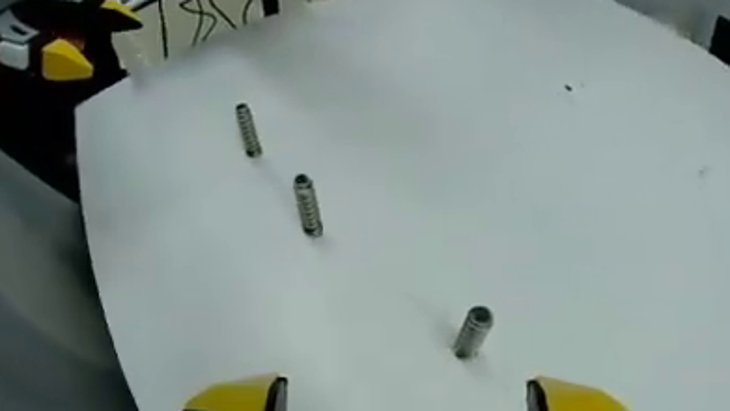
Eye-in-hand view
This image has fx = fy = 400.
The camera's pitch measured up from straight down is 42 deg.
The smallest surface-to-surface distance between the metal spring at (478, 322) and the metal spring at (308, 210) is 138 millimetres.
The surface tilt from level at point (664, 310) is 0 deg.
